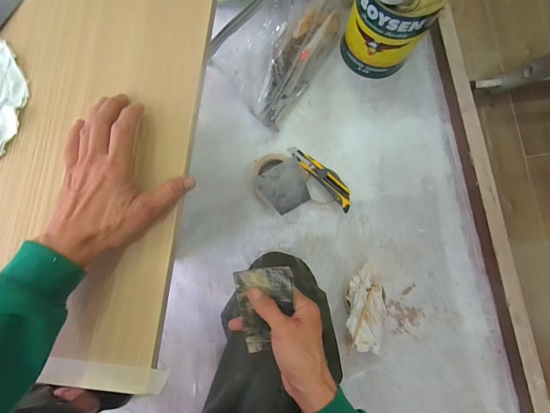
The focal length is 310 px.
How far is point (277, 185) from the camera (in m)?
0.646
